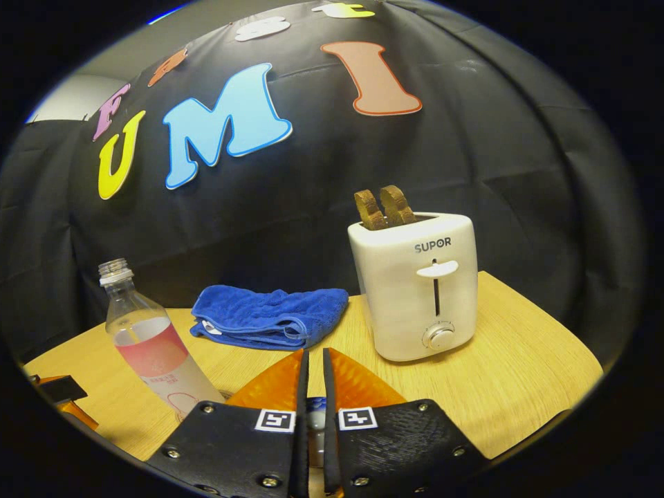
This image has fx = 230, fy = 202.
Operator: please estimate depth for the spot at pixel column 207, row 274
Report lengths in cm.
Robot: 44.5
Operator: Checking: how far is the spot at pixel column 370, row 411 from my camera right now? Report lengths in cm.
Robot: 6.3
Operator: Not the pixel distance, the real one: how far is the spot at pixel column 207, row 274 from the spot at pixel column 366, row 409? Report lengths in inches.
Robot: 19.0
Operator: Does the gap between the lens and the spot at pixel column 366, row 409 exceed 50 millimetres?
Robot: yes
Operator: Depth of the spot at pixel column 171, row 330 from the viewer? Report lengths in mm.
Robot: 122
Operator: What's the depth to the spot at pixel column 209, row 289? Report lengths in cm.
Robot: 42.7
